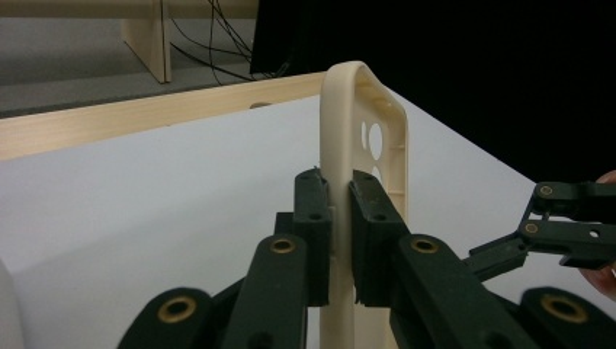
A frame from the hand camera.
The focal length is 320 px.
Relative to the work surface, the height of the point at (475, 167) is 0.0 inches.
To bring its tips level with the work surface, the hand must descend 6.0 inches.
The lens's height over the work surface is 9.0 inches.
